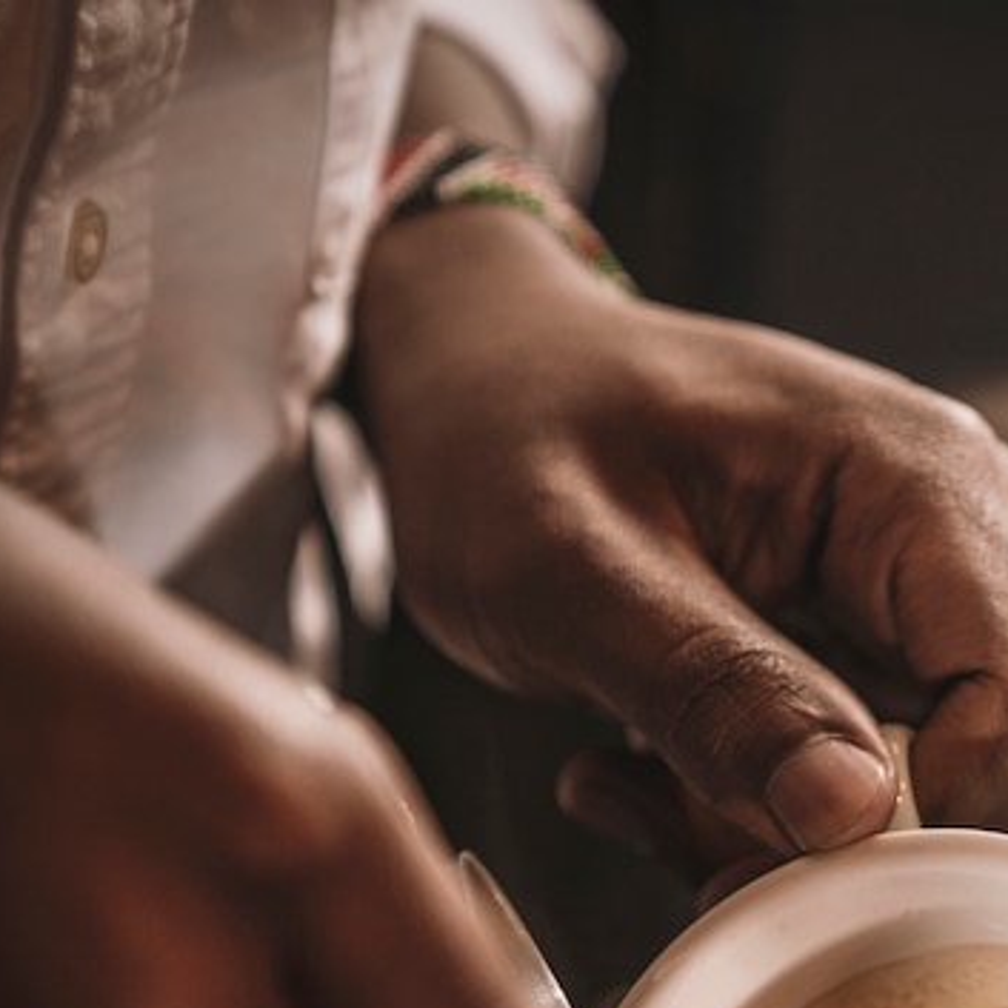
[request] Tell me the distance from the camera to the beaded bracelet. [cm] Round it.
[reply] 54
